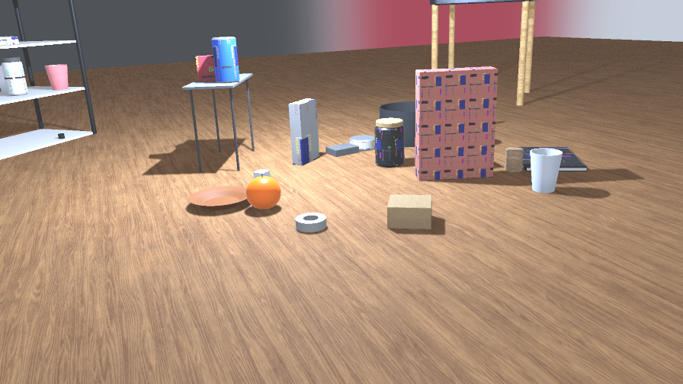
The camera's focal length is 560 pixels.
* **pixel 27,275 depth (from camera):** 1.00 m.
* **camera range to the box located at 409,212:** 1.13 m.
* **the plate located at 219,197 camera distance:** 1.37 m.
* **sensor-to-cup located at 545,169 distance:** 1.29 m.
